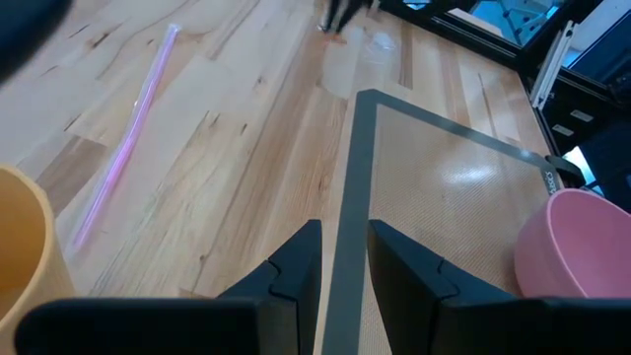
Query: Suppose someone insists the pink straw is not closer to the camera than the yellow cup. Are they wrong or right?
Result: right
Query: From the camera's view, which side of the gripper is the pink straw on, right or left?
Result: left
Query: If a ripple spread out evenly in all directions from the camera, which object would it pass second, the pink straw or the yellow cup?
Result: the pink straw
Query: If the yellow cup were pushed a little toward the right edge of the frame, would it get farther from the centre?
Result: no
